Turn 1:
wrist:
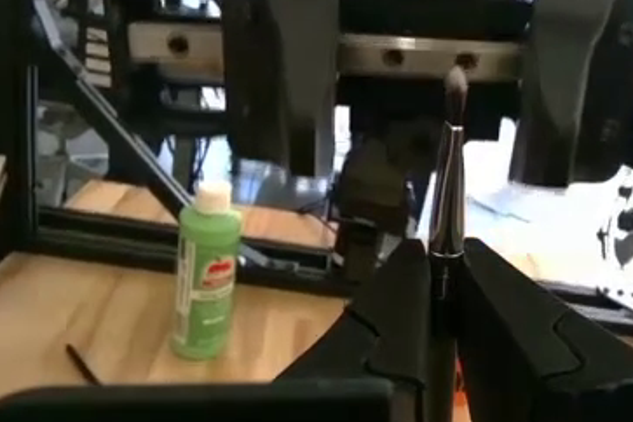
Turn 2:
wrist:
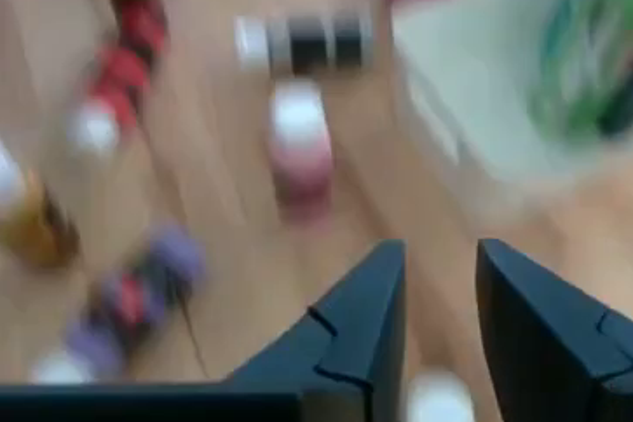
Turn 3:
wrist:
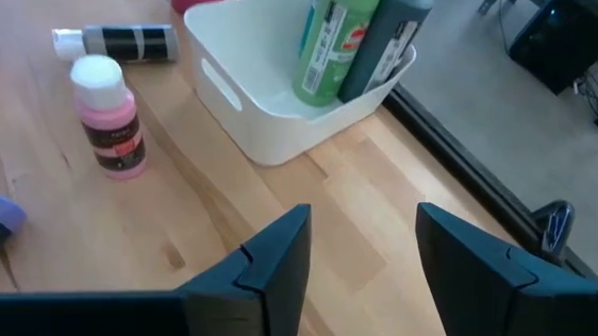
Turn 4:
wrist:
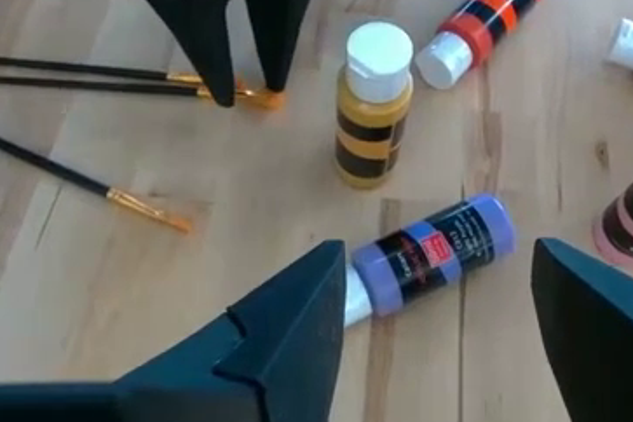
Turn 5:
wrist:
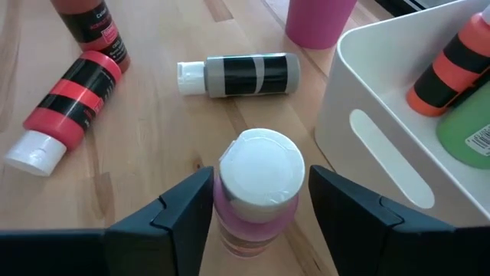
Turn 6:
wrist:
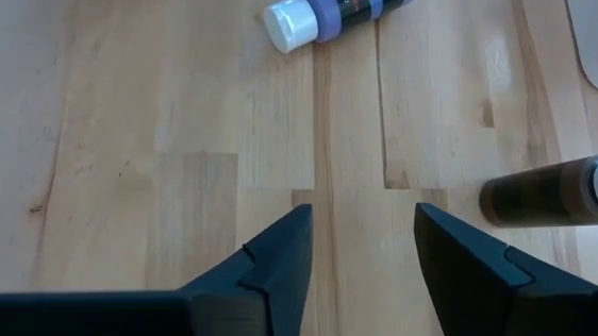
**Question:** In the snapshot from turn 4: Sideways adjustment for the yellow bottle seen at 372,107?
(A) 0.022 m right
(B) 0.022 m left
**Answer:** B

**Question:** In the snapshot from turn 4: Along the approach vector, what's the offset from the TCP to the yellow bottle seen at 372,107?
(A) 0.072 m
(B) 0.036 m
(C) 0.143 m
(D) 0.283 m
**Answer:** C

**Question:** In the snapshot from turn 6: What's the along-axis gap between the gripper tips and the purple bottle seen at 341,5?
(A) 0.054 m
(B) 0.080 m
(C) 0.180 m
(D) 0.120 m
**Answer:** D

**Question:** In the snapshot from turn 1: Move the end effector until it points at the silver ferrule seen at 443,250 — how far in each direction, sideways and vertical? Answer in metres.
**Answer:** 0.003 m left / 0.008 m up.

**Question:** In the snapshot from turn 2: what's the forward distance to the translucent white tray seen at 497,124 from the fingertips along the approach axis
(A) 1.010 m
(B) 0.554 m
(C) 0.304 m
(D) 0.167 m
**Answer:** C

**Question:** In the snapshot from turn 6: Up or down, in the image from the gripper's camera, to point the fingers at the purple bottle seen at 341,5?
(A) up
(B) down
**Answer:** A

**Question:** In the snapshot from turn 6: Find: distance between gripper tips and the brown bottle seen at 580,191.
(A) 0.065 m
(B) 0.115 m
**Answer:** B

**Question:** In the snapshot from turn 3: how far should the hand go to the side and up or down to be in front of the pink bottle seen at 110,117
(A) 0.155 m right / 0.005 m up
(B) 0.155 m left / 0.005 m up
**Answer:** B

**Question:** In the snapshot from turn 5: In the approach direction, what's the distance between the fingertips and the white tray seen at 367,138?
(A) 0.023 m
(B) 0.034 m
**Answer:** B

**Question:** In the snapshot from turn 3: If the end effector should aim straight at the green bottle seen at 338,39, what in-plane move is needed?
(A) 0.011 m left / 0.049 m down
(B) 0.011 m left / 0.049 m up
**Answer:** B

